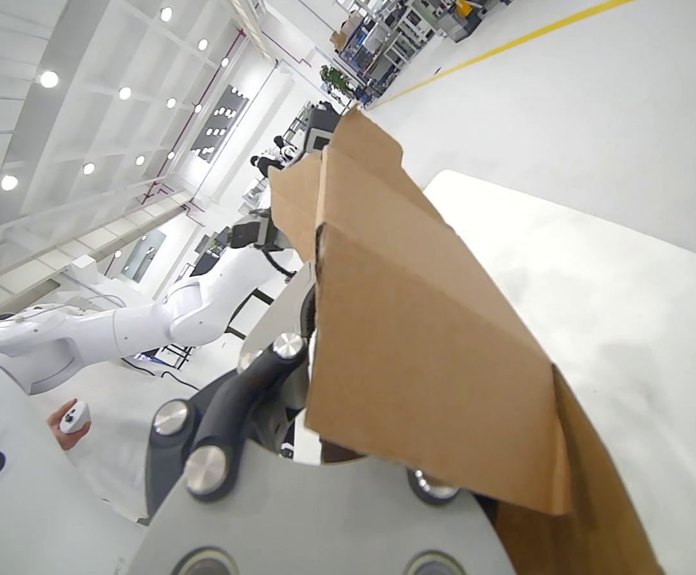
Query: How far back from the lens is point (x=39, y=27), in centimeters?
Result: 275.1 centimeters
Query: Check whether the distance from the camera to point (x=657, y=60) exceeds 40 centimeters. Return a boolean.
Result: true
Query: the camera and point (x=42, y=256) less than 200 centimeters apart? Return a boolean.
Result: false
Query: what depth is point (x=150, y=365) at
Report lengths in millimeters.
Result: 932 millimeters
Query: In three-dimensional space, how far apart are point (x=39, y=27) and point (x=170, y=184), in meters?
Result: 3.576 meters
